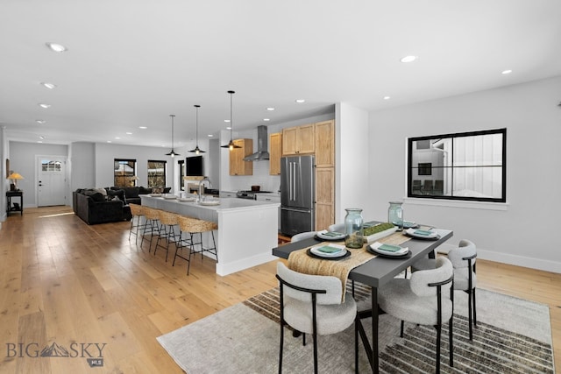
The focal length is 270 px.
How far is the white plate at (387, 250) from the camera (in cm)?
208.6
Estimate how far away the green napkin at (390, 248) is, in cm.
213.1
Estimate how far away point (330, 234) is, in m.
2.539
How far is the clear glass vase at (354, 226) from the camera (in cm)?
228.7
